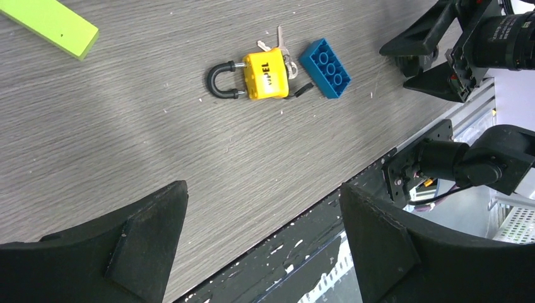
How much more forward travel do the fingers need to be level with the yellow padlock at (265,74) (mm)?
About 145 mm.
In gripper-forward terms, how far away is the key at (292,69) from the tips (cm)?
About 18 cm.
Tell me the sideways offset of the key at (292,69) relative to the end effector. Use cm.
Right: 3 cm.
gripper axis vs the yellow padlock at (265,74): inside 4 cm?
Yes.
